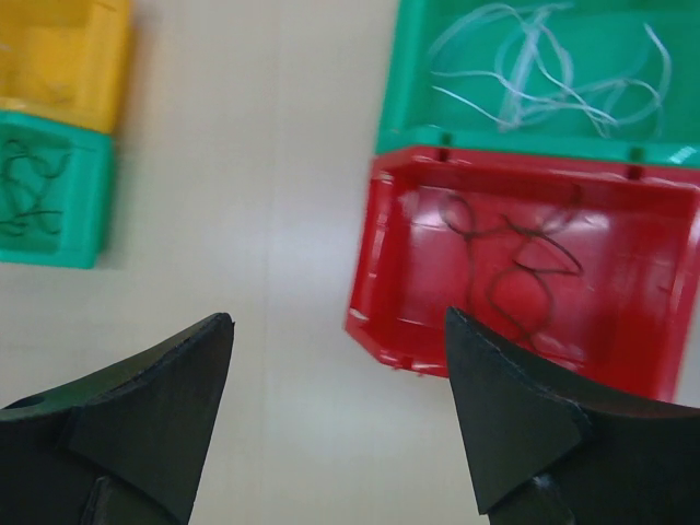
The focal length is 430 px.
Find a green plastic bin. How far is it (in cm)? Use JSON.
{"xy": [57, 166], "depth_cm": 43.3}
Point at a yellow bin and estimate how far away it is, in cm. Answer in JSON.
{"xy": [63, 48], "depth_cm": 43.3}
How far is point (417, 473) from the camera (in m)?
0.313
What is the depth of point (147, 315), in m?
0.396
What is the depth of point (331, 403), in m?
0.335
